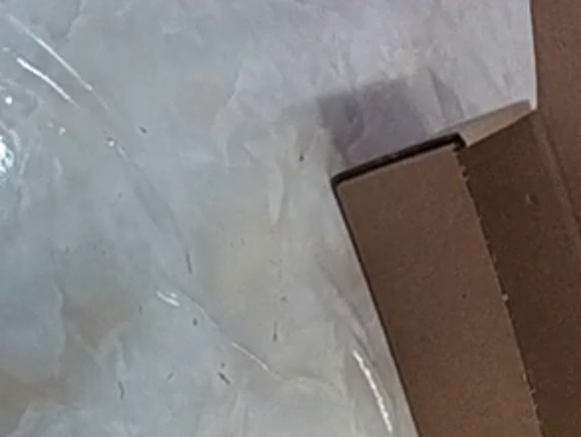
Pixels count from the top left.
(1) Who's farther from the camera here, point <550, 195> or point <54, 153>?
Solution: point <550, 195>
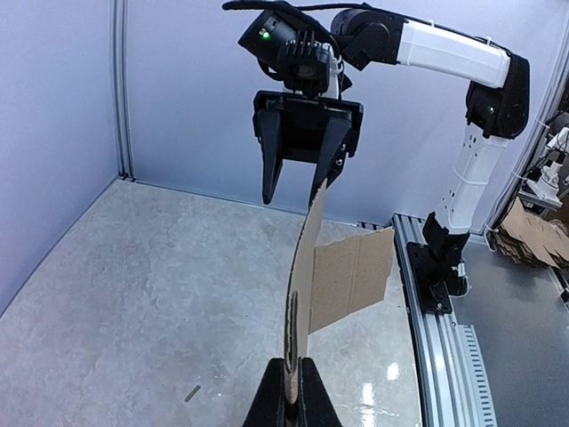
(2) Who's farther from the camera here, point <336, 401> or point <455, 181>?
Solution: point <455, 181>
